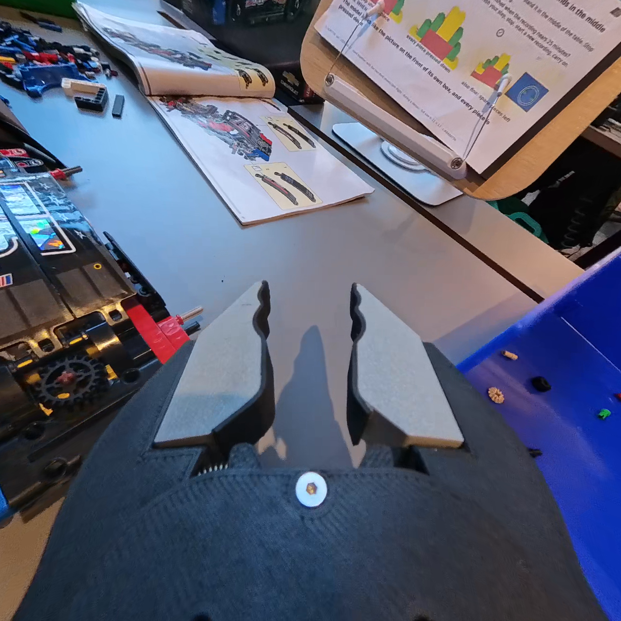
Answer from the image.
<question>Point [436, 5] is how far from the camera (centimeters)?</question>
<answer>Somewhere near 28.4 centimeters.</answer>
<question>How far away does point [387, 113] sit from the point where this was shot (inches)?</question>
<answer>Around 12.1 inches.</answer>
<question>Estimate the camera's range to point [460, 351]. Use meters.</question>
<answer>It's roughly 0.239 meters from the lens.</answer>
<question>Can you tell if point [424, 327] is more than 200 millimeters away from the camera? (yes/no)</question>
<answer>yes</answer>
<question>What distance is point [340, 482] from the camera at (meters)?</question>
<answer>Around 0.051 meters.</answer>
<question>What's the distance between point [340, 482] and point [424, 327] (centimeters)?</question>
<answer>roughly 21.7 centimeters</answer>
